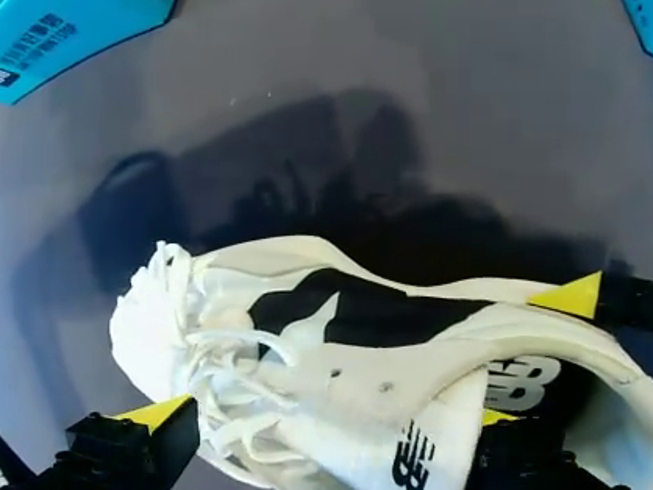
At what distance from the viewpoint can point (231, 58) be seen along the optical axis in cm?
20.7

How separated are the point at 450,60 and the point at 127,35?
0.285 metres

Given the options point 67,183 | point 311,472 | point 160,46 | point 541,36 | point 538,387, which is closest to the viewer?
point 311,472

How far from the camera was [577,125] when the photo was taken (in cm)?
15.5

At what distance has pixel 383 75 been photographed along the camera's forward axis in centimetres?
18.3

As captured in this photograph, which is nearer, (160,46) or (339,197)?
(339,197)

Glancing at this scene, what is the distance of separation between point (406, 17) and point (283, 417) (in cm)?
23.6

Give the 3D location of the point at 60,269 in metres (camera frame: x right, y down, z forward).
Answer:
(-0.265, 0.017, 0.251)

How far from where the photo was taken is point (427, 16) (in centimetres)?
17.6

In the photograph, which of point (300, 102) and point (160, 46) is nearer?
point (300, 102)

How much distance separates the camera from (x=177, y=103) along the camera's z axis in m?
0.217

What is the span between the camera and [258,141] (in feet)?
0.659

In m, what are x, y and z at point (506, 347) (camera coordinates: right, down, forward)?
(0.057, 0.031, 0.089)

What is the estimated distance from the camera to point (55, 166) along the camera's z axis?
10.07 inches

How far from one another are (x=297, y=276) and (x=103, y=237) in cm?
19.5

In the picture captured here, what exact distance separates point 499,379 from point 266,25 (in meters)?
0.265

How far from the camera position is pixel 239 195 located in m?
0.203

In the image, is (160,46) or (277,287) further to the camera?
(160,46)

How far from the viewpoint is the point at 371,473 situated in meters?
0.081

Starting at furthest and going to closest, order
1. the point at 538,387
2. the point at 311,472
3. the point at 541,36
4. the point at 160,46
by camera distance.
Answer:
the point at 160,46 > the point at 541,36 > the point at 538,387 > the point at 311,472

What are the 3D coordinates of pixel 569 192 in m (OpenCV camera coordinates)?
(0.145, -0.035, 0.158)

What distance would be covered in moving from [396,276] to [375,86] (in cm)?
11.5

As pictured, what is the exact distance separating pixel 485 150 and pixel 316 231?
0.111 metres
